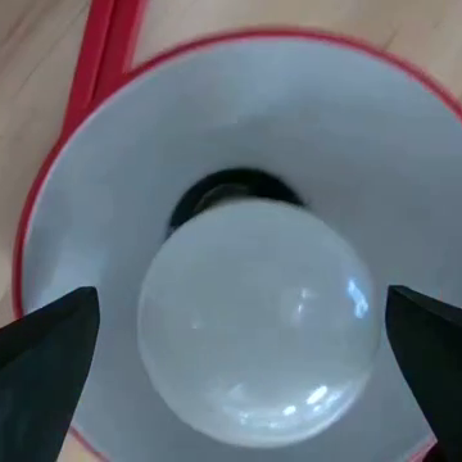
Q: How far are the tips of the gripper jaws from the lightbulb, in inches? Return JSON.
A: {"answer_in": 0.3}
